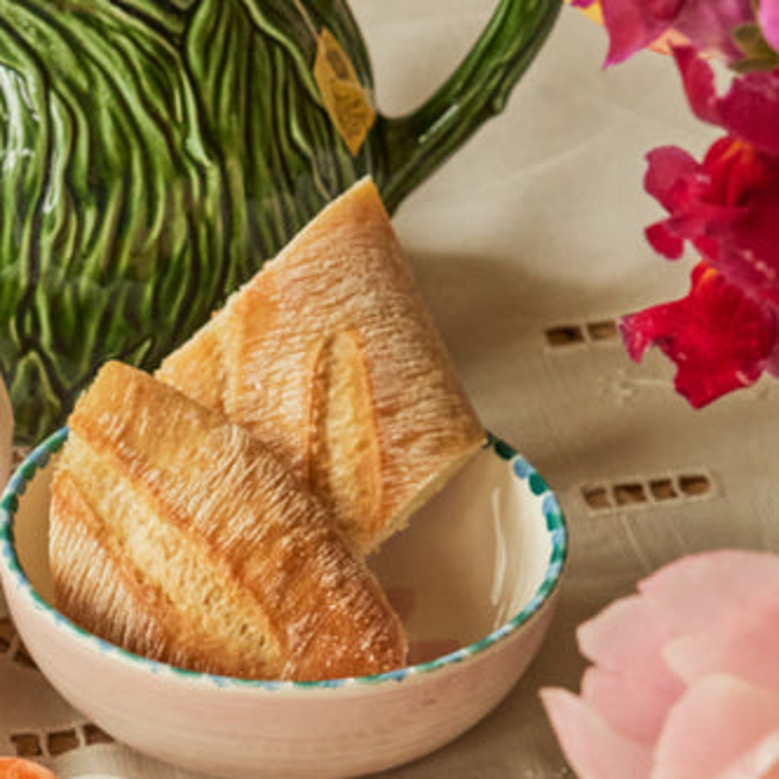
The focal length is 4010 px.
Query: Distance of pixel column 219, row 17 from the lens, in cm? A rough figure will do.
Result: 100 centimetres
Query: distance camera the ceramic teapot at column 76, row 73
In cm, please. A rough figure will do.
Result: 99 centimetres
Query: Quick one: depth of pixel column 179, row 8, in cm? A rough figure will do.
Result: 99 centimetres
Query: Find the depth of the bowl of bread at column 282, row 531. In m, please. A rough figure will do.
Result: 0.91 metres
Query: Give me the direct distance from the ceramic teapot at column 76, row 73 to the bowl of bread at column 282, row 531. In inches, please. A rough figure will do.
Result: 6 inches
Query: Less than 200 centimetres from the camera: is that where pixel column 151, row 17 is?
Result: yep
